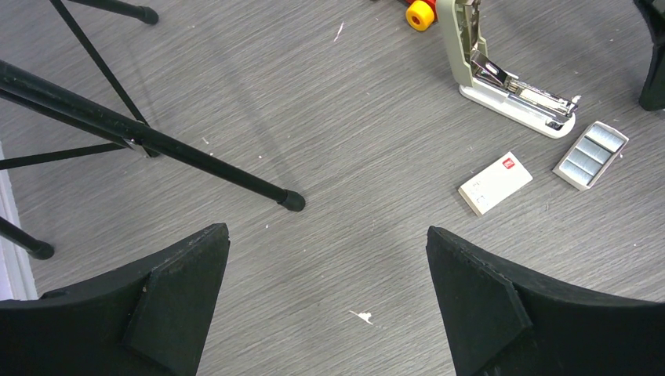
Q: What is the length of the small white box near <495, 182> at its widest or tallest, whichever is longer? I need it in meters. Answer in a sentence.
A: I make the small white box near <495, 182> about 0.058 m.
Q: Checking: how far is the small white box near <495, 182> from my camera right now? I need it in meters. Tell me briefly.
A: 0.296 m or so.
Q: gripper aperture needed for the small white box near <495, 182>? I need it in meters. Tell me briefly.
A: 0.030 m or so.
